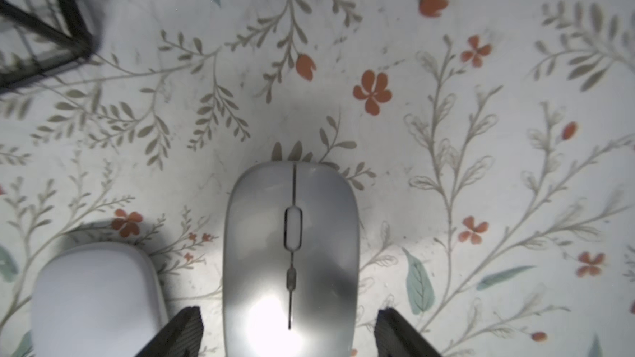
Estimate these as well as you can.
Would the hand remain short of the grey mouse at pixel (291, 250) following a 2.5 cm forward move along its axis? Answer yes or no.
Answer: No.
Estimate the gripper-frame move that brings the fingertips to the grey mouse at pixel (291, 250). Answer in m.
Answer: The fingertips will meet the grey mouse at pixel (291, 250) after a gripper-frame move of 0.001 m to the left, 0.024 m up and 0.010 m forward.
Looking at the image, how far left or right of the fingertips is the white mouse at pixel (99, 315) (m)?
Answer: For the white mouse at pixel (99, 315): 0.083 m to the left.
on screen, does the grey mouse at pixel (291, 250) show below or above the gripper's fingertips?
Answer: In the picture, the grey mouse at pixel (291, 250) is above the gripper's fingertips.
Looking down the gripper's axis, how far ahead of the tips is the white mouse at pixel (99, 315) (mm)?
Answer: Estimated 6 mm.
